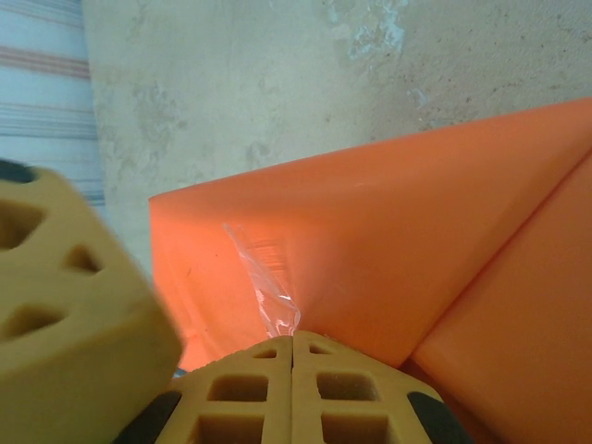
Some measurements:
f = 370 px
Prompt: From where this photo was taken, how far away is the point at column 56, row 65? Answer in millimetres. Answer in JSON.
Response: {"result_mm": 598}

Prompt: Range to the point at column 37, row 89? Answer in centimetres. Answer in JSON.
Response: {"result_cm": 57.9}

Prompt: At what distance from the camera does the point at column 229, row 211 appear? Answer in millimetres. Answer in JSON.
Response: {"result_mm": 104}

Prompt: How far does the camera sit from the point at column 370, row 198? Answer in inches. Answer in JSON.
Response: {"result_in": 2.9}

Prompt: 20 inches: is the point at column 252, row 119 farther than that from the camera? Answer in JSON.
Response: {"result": false}

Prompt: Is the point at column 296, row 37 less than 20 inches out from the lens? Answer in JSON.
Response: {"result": true}

